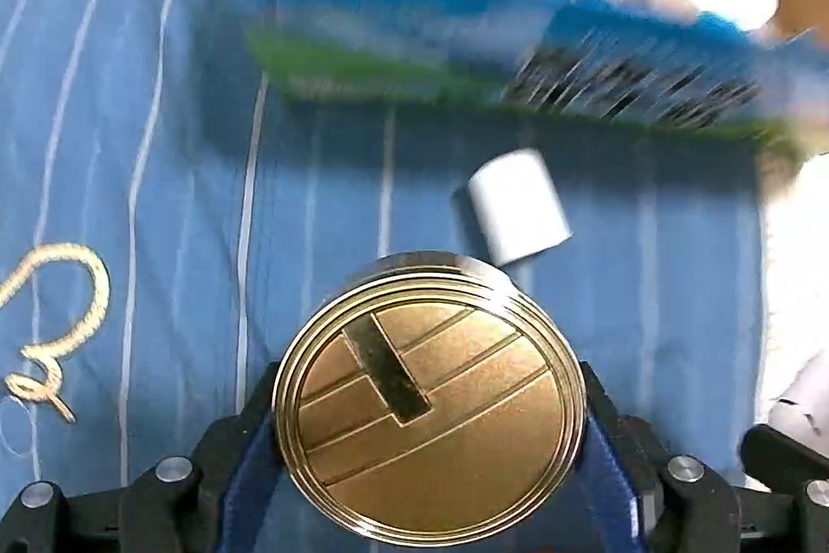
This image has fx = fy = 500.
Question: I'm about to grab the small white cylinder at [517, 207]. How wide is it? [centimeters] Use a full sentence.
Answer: The estimated width of the small white cylinder at [517, 207] is 3.8 cm.

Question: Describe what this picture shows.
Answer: A gripper holds a round gold-coloured object above a blue striped cloth, with a small white cylinder, a curled yellowish cord and a blue and green package nearby.

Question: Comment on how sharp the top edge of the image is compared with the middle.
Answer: The top edge is blurry, while the middle is noticeably sharper.

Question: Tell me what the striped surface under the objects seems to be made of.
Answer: It seems to be made of woven fabric.

